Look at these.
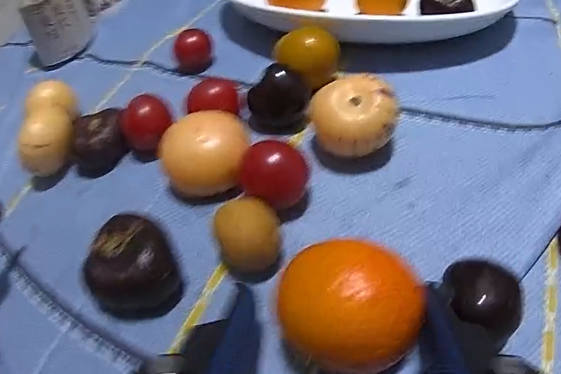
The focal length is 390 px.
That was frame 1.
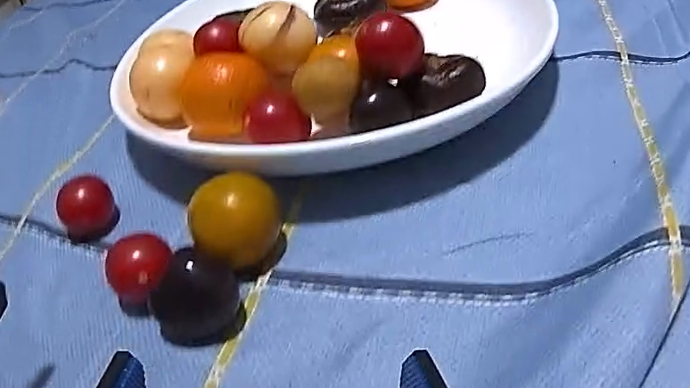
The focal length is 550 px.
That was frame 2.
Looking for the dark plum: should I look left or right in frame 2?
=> Left
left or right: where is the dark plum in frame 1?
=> Right
